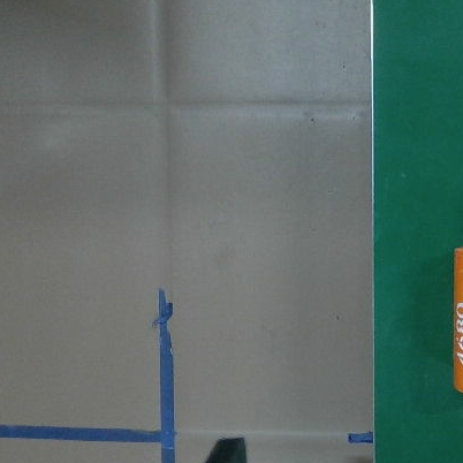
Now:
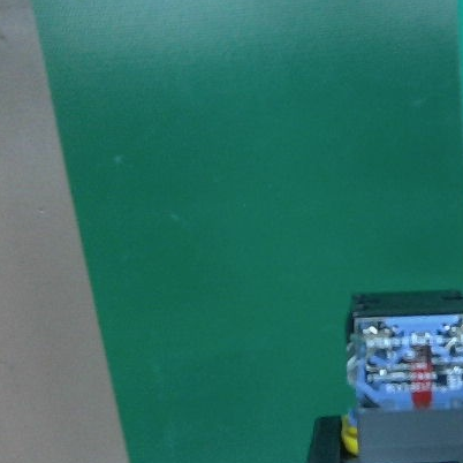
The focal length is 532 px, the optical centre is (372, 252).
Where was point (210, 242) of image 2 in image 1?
[453, 261]
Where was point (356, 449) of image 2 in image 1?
on the gripper
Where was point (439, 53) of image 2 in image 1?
out of view
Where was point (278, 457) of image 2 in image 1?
out of view
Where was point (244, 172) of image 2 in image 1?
out of view
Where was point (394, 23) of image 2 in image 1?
out of view
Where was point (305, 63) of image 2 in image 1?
out of view
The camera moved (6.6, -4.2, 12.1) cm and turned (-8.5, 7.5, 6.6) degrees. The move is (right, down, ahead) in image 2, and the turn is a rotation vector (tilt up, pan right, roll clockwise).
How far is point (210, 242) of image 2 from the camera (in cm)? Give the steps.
In image 1: (453, 261)
Lens distortion: small
Without the rotation = (453, 261) rotated by (8.5, -7.5, -6.6) degrees = (379, 177)
Disparity in x = 379 - 210 = 169 px
Pixels from centre = 379 - 372 = 7 px
Depth = (focal length × move right - pixels from centre × move ahead) / disparity = (532 × 6.6 - 7 × 12.1) / 169 = (3511.2 - 84.7) / 169 = 3426.5 / 169 = 20.3 cm
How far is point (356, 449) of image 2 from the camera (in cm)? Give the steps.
In image 1: it moves with the camera, so can't triangulate
Depth ≈ 13.8 cm
